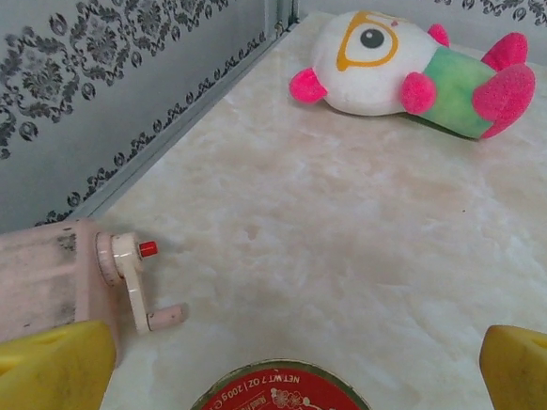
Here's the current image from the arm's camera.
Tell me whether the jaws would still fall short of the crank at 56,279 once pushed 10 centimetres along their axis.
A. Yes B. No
B
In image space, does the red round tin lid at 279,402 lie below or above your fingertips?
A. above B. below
B
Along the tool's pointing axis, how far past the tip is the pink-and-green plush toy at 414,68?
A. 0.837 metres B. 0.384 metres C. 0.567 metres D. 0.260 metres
D
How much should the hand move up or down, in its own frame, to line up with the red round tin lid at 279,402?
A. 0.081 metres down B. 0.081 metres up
A
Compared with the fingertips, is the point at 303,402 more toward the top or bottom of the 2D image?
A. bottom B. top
A
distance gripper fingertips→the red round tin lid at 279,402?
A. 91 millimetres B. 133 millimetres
A
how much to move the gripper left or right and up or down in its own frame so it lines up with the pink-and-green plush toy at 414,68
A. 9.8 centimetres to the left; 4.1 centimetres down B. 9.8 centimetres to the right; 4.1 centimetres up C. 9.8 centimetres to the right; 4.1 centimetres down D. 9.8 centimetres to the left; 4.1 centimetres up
B
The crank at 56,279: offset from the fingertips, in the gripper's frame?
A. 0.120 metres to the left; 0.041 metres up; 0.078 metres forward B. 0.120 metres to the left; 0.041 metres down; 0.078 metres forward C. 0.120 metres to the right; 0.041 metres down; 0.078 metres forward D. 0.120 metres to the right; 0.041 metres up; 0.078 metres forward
B
